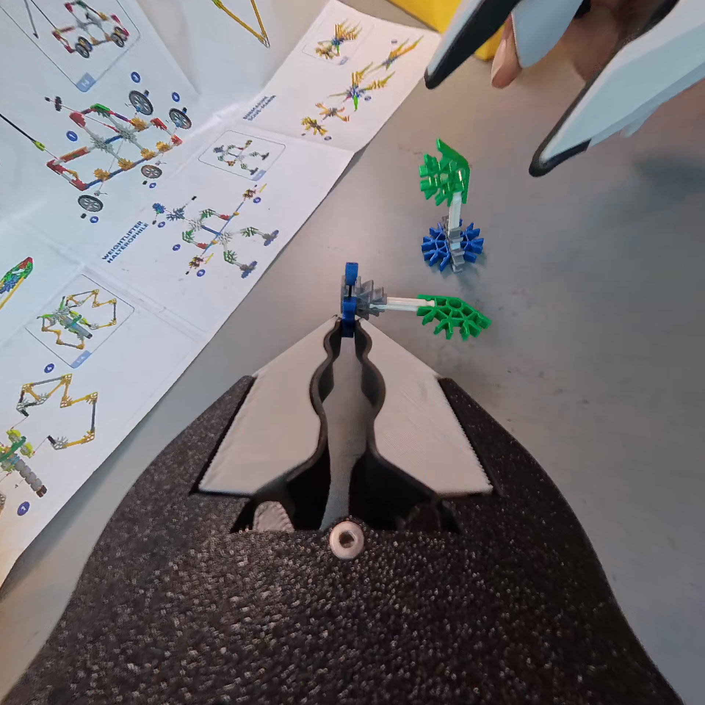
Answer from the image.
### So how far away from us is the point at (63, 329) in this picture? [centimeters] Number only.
21.4

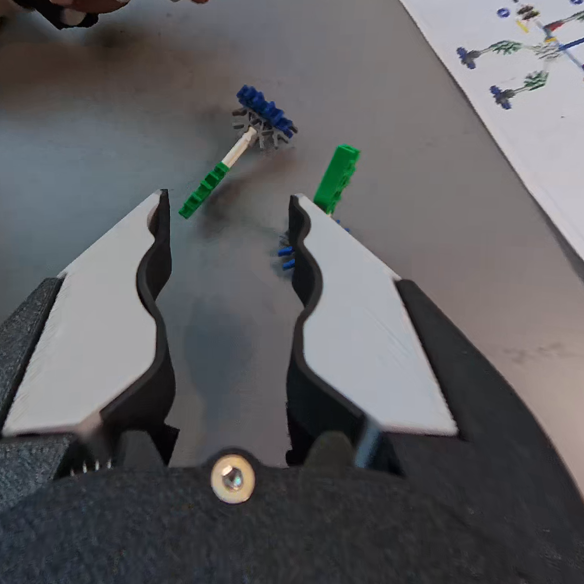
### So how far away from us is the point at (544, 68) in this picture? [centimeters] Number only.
21.5

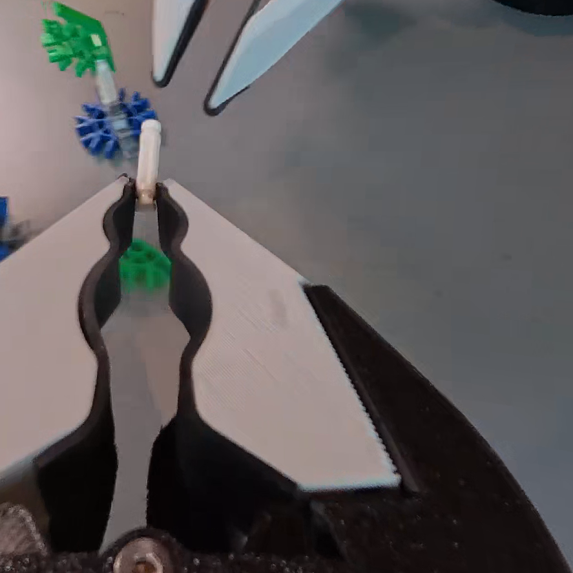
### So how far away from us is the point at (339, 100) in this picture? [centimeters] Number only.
26.5

